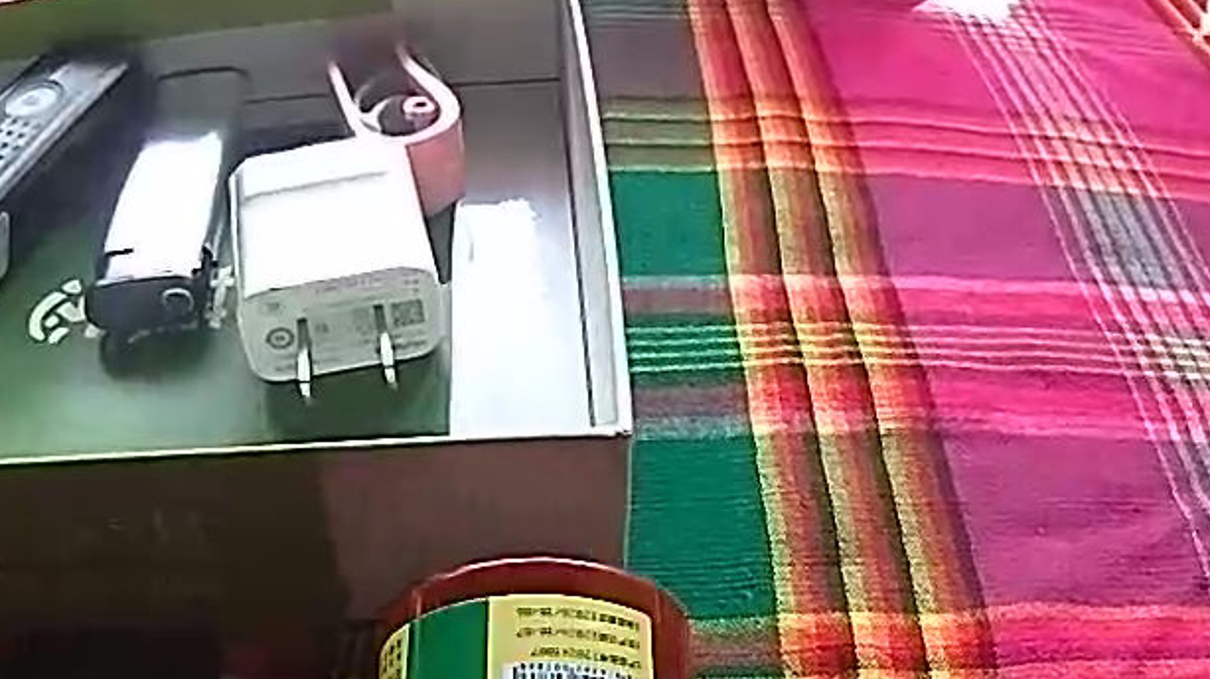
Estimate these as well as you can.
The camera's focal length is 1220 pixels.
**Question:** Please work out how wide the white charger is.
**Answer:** 0.032 m.

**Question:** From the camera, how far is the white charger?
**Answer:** 0.189 m.

